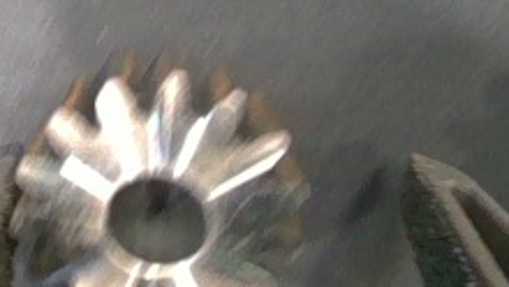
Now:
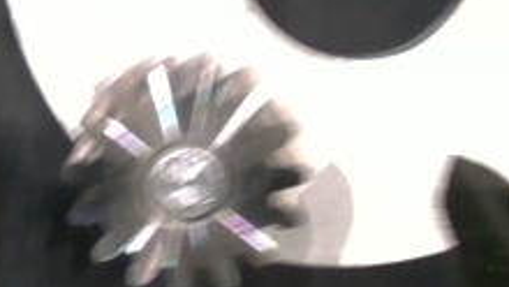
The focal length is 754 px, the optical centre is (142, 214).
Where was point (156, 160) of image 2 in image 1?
moved
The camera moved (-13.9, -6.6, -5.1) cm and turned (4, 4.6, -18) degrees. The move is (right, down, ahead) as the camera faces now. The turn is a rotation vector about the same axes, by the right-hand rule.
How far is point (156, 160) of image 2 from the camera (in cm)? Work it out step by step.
Same point in image 1: it moved, so can't triangulate
Depth ≈ 13.0 cm
